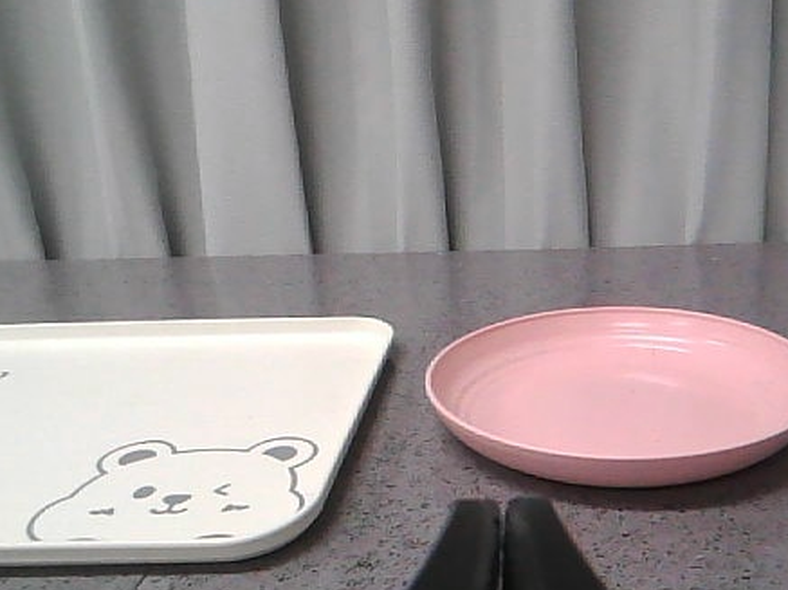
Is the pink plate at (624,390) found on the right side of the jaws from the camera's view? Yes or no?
yes
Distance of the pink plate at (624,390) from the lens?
0.49 meters
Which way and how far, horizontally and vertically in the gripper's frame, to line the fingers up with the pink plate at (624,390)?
right: 0.07 meters and down: 0.13 meters
